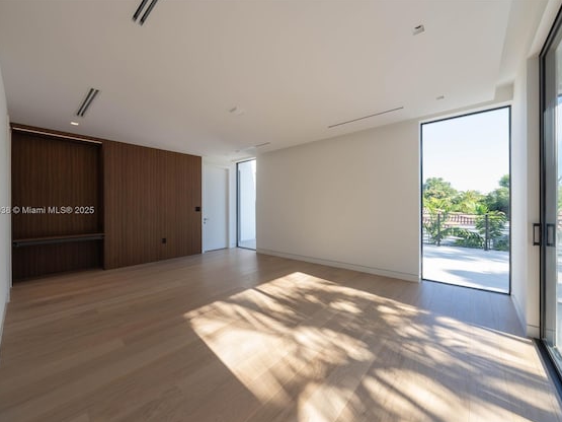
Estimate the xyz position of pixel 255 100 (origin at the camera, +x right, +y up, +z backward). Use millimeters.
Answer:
(-340, 1529, -3328)

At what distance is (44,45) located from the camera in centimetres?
220

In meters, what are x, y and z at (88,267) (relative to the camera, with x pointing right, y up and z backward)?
(-4.16, -1.22, -5.33)

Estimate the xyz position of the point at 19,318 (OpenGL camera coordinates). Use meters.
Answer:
(-3.08, -1.26, -2.93)

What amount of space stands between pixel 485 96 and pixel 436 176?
1.31 m

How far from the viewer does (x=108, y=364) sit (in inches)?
80.1

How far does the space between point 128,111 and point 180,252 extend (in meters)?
3.79

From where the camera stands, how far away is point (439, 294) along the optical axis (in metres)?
3.45

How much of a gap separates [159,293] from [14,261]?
10.1 ft

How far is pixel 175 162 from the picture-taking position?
20.7ft

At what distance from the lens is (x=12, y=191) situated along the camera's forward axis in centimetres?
440

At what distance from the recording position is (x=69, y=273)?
4.90m

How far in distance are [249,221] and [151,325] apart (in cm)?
622

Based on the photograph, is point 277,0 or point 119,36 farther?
point 119,36

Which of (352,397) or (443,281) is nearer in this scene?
(352,397)

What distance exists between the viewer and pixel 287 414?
151cm

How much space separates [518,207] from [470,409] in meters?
2.52

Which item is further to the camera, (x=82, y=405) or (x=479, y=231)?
(x=479, y=231)

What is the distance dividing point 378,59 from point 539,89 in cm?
157

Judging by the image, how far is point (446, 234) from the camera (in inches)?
181

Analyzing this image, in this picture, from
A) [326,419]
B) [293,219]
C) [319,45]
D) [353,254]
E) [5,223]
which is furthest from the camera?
[293,219]

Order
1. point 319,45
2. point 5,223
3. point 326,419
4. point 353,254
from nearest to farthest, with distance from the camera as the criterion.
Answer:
point 326,419
point 319,45
point 5,223
point 353,254

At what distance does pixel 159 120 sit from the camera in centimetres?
407
